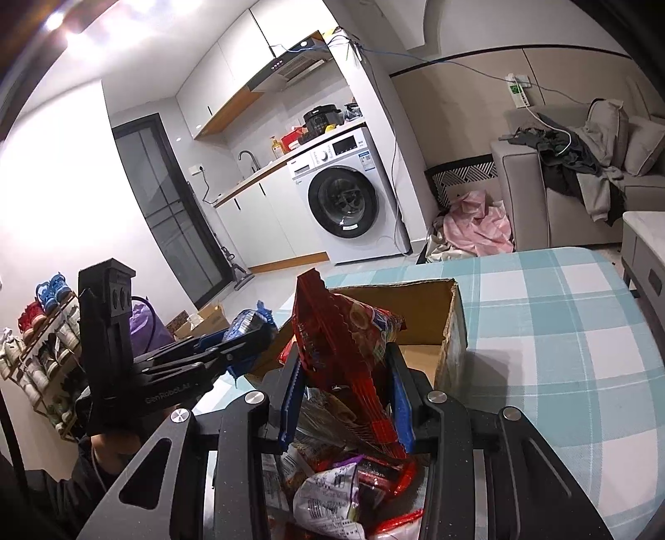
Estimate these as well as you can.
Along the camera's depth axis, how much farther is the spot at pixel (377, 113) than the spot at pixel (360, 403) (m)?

1.083m

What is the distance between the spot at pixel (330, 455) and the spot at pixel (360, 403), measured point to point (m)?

0.163m

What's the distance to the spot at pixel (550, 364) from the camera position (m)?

0.194m

